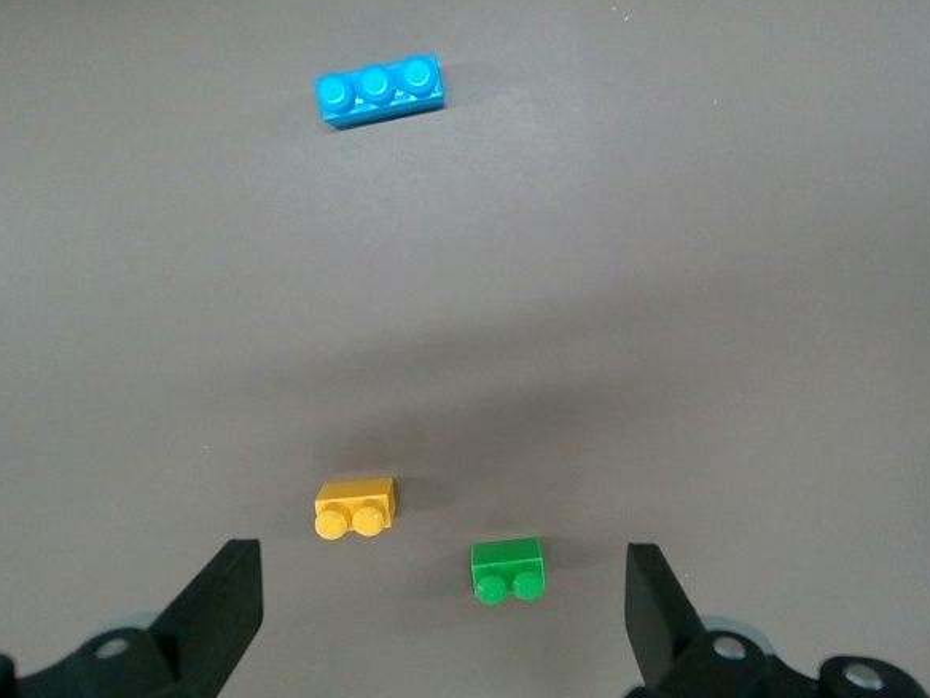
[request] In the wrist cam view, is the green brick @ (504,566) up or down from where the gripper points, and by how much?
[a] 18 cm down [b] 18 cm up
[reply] [a] 18 cm down
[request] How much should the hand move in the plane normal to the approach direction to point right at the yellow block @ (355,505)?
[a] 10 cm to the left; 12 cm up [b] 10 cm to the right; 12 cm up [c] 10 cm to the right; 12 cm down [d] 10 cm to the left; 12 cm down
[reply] [d] 10 cm to the left; 12 cm down
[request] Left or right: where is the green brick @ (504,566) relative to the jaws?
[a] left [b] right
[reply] [b] right
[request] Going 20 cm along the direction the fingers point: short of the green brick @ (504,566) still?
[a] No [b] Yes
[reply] [b] Yes
